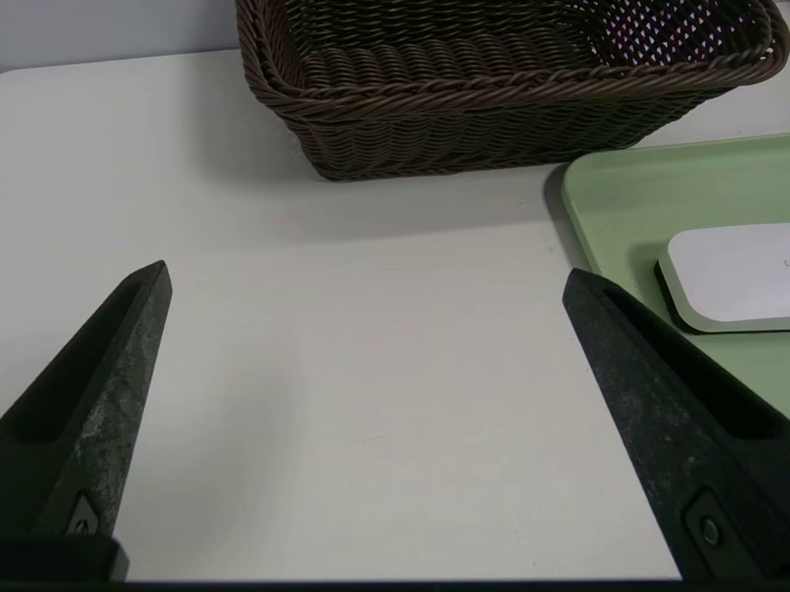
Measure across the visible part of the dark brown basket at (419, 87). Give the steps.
True size ≈ 25.9 cm
Edges: (252, 90), (728, 90)
Size in the image = 728 − 252 = 476 px
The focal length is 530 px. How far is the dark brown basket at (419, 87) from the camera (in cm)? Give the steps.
Depth = focal length × true size / size in the image = 530 × 25.9 / 476 = 28.8 cm
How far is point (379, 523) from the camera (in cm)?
26.0
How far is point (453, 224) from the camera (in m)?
0.35
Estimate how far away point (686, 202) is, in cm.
34.8
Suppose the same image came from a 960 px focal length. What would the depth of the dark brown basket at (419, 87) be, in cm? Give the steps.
Depth = focal length × true size / size in the image = 960 × 25.9 / 476 = 52.2 cm
